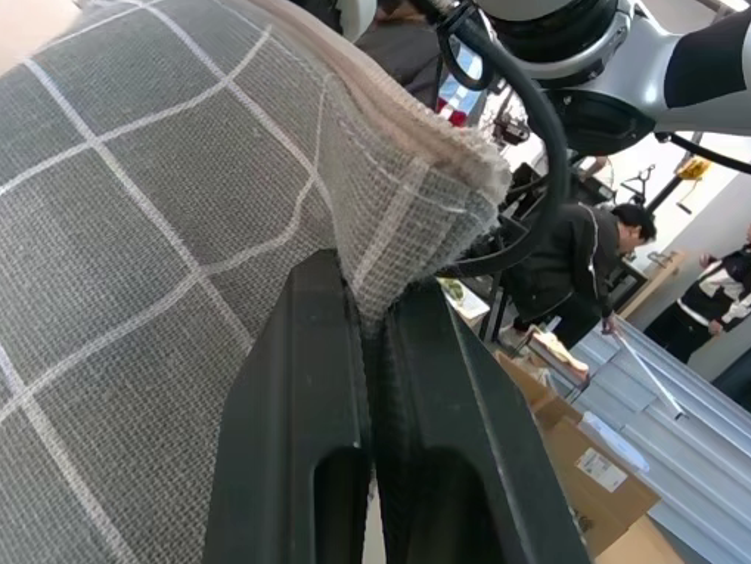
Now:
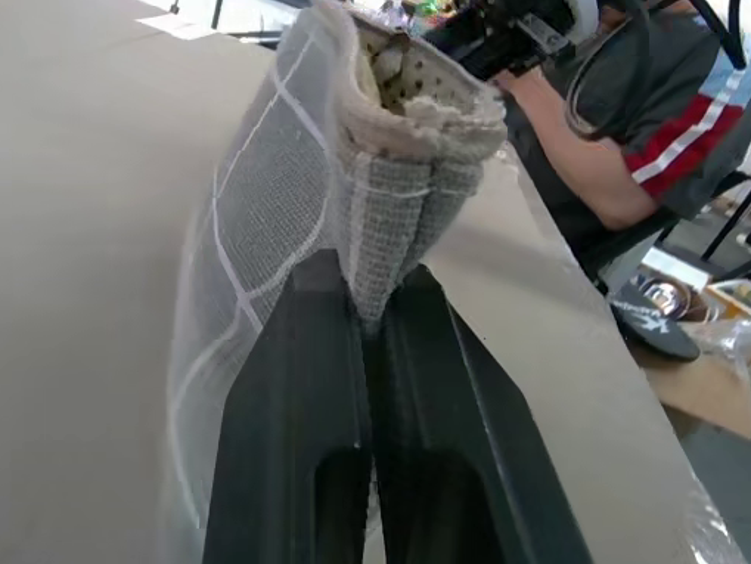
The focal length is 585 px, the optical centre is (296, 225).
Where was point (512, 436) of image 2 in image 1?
on the gripper
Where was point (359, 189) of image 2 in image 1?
moved
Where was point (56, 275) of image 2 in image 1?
out of view
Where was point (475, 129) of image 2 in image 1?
moved
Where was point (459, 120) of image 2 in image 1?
moved
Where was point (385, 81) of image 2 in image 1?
moved
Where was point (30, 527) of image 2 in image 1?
out of view
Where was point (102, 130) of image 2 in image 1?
out of view
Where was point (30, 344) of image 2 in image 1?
out of view
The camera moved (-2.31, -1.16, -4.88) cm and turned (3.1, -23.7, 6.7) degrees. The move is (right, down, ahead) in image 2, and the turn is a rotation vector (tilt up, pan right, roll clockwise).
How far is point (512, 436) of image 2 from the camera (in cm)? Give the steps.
Match in image 1: it moves with the camera, so can't triangulate
Depth ≈ 6.1 cm
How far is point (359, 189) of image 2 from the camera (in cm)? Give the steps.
Match in image 1: it moved, so can't triangulate
Depth ≈ 6.6 cm
